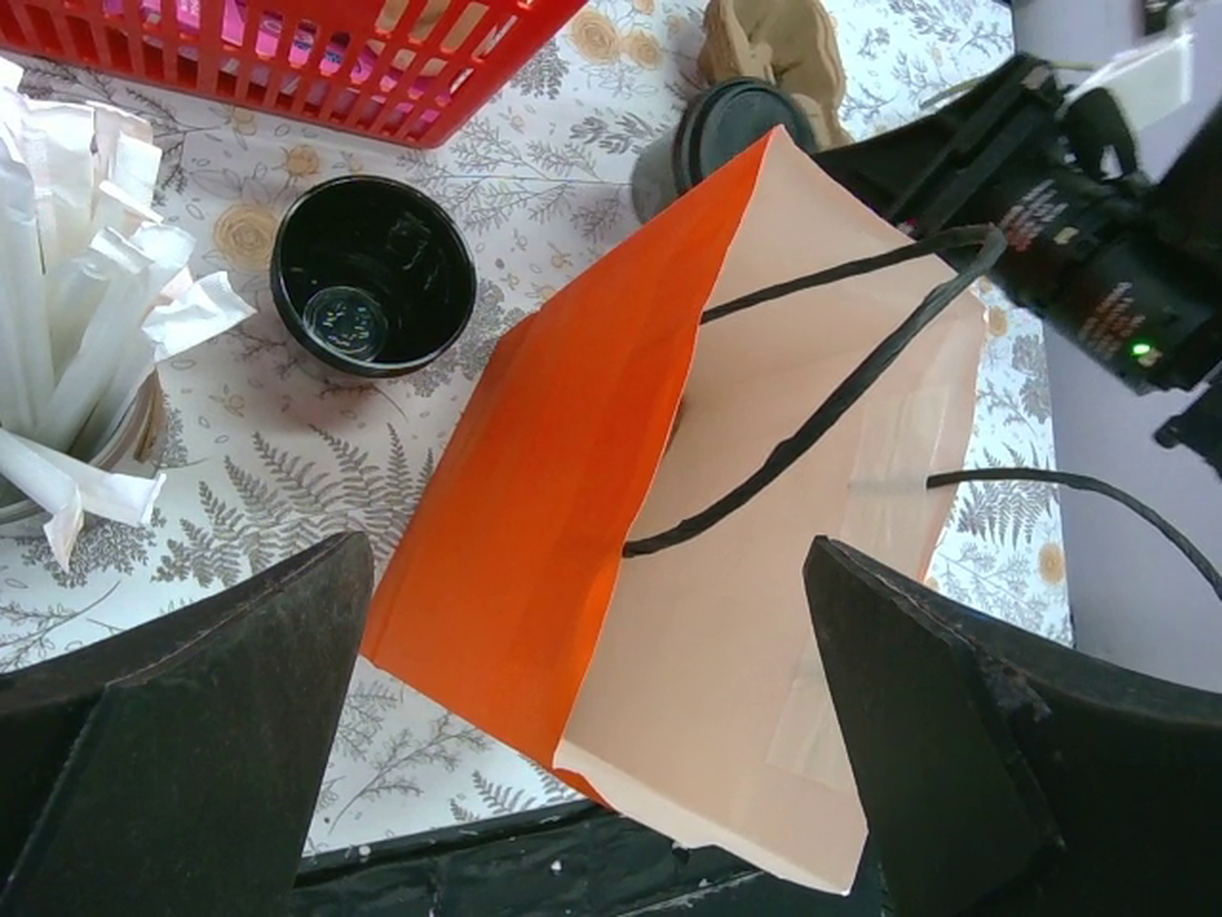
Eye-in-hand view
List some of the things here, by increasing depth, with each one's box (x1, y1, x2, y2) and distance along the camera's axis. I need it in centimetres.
white paper-wrapped straw: [23, 99, 94, 269]; 18.4 cm
white paper-wrapped straw: [92, 180, 162, 237]; 18.8 cm
white paper-wrapped straw: [88, 101, 153, 185]; 19.1 cm
white paper-wrapped straw: [109, 134, 162, 206]; 19.7 cm
white paper-wrapped straw: [46, 252, 113, 380]; 20.6 cm
white paper-wrapped straw: [13, 437, 166, 525]; 20.7 cm
white paper-wrapped straw: [143, 273, 254, 361]; 21.0 cm
white paper-wrapped straw: [157, 267, 197, 306]; 21.1 cm
white paper-wrapped straw: [73, 334, 157, 457]; 22.1 cm
red plastic basket: [0, 0, 582, 147]; 37.1 cm
black plastic cup: [632, 78, 817, 224]; 38.8 cm
black plastic cup: [271, 176, 477, 378]; 40.6 cm
brown cardboard cup holder: [699, 0, 853, 149]; 56.7 cm

